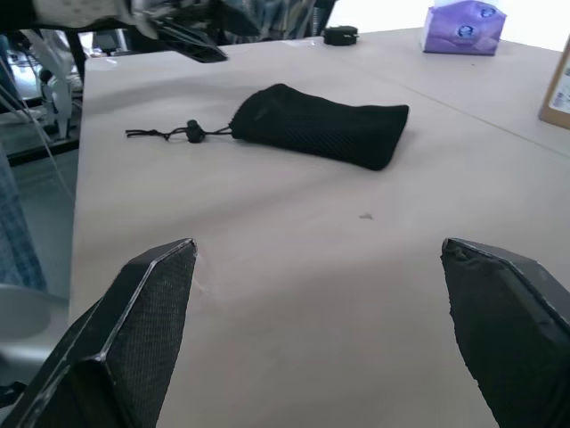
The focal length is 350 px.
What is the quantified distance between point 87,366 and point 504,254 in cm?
8.7

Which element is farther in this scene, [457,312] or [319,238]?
[319,238]

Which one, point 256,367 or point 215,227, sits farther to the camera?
point 215,227

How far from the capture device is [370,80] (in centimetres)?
46.8

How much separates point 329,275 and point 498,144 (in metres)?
0.232

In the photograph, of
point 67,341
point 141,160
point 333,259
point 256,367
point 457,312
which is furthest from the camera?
point 141,160

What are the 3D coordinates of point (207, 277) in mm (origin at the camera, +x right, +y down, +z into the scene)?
(-40, 33, 188)

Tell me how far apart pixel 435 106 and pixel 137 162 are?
1.043ft

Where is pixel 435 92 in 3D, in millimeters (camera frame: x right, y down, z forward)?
(189, -151, 426)

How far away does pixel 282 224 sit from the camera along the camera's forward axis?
0.731 ft

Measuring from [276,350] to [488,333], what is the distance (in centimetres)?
9.1

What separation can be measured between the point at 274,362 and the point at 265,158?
19.0 centimetres

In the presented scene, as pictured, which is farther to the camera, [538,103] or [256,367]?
[538,103]

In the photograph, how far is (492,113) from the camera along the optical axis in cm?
37.0

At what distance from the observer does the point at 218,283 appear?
0.184m

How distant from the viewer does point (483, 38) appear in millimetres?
556

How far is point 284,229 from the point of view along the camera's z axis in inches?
8.60

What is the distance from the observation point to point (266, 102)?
32.6cm

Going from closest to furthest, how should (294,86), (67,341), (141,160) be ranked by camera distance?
(67,341) → (141,160) → (294,86)

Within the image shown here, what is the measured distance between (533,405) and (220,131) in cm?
31.7

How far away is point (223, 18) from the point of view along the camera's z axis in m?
0.379

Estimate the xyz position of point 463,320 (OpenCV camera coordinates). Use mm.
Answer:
(45, 26, 86)

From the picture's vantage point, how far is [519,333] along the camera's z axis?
2.59 inches
